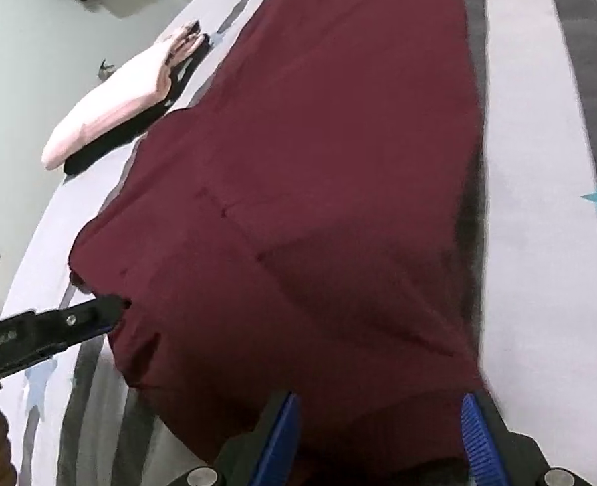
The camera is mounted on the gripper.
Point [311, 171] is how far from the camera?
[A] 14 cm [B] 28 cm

B

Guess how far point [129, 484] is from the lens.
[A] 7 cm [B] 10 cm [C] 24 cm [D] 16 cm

C

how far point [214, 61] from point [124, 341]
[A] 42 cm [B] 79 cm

A

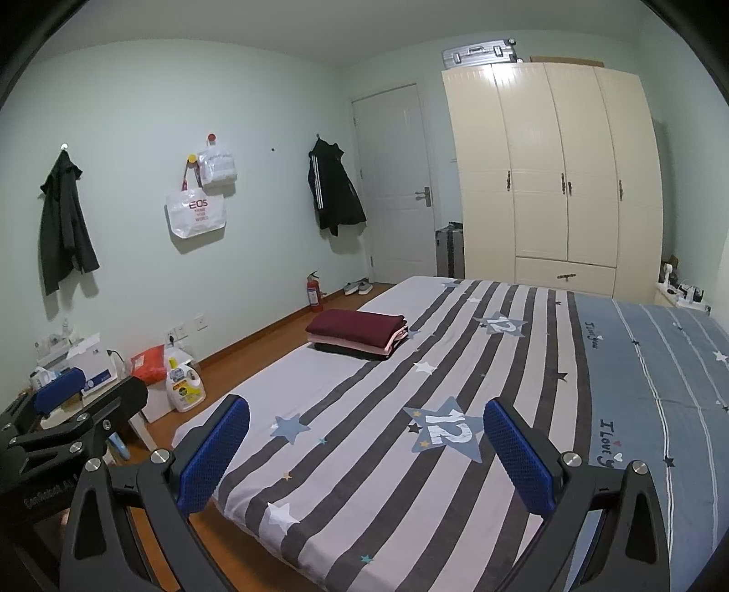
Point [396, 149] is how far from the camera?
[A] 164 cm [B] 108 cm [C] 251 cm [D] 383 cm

C

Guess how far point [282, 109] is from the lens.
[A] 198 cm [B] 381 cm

A

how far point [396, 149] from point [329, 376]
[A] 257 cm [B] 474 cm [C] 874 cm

A

